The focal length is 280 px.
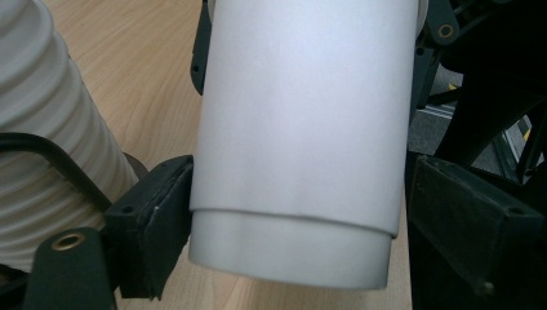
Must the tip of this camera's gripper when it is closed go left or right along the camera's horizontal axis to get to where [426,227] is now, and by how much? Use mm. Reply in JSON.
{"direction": "right", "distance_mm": 38}

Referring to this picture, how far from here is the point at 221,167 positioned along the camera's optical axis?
81 mm

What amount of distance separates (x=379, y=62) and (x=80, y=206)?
0.492 feet

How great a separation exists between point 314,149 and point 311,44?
0.028m

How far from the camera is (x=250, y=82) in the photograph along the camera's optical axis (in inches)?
3.09

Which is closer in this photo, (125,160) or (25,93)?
(25,93)

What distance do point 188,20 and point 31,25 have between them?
30.4 cm

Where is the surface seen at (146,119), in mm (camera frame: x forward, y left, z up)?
(262, 119, 34)

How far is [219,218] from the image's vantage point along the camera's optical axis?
0.264 ft

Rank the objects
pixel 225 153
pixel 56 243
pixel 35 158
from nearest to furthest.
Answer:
pixel 56 243
pixel 225 153
pixel 35 158

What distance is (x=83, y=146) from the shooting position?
0.419 ft

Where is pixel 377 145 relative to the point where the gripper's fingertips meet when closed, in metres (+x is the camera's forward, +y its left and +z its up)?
(-0.036, -0.019, 0.010)

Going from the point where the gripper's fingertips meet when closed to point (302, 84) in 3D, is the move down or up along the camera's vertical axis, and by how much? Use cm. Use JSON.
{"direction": "up", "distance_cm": 2.6}

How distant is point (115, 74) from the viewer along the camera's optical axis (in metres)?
0.292

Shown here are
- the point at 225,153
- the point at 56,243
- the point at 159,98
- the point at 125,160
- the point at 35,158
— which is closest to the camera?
the point at 56,243

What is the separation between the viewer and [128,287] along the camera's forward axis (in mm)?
66

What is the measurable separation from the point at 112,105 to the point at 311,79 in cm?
25.5

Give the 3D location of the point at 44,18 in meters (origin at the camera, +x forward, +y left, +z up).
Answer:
(0.102, 0.084, 0.050)

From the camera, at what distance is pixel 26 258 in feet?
0.476

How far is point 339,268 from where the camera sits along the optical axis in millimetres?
73

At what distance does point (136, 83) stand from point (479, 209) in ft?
1.000

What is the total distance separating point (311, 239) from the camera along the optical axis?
0.238 feet

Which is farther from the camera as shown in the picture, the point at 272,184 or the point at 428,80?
the point at 428,80

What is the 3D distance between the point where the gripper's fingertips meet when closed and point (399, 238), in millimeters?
151

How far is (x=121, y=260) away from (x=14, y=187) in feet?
0.262

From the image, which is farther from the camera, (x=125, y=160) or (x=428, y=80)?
(x=125, y=160)

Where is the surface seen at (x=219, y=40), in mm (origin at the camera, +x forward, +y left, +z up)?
(88, 17, 36)
